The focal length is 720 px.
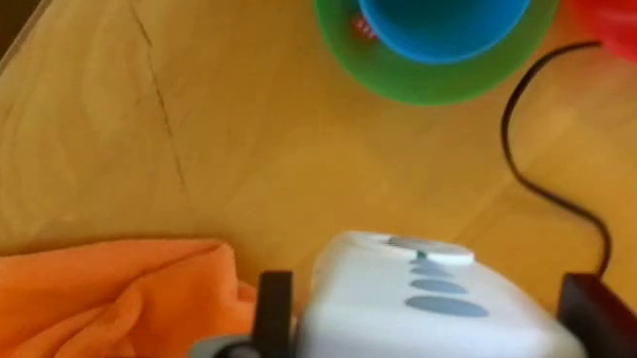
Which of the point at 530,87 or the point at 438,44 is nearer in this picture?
the point at 438,44

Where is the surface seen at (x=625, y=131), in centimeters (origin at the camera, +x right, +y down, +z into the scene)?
(18.0, -2.7, 43.1)

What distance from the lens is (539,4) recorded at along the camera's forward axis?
13.79 inches

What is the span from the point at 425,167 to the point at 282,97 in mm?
95

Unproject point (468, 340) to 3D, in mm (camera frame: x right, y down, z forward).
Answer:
(29, 32, 140)

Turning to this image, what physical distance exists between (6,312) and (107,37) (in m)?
0.181

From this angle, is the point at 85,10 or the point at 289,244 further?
the point at 289,244

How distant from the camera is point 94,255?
0.426m

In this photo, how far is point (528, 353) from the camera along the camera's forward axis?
0.140m

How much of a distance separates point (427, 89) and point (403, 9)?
0.139 ft

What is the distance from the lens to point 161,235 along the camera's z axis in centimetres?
43.7

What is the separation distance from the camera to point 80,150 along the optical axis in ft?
1.359

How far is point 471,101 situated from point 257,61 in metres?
0.124

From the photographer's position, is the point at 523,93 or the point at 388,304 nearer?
the point at 388,304

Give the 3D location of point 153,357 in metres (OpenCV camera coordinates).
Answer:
(-0.099, 0.107, 0.418)

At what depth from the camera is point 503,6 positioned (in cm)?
32.7

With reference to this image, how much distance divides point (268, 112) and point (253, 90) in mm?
15

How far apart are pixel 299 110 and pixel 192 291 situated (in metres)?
0.123

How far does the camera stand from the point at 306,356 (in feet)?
0.454

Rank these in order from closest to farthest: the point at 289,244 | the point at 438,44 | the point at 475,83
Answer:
the point at 438,44, the point at 475,83, the point at 289,244

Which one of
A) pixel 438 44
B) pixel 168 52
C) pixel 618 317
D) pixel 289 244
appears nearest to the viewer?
pixel 618 317

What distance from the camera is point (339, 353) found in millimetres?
137

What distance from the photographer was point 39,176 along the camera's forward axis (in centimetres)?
41.7
